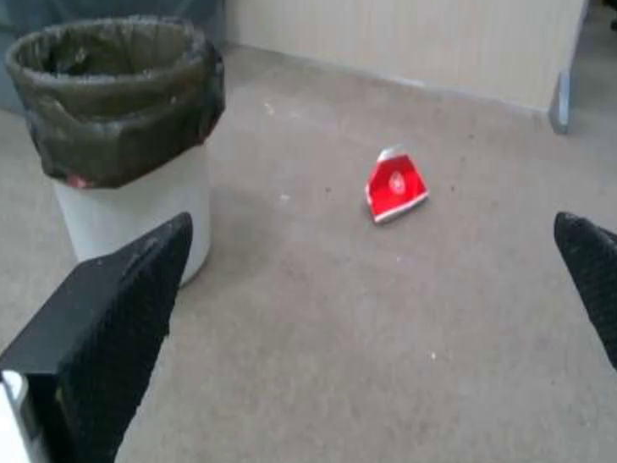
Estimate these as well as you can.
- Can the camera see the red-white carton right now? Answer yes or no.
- Yes.
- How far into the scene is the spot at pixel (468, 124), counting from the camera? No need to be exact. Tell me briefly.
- Looks like 118 cm.
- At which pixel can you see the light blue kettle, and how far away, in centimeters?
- I can't tell, because I don't see any light blue kettle.
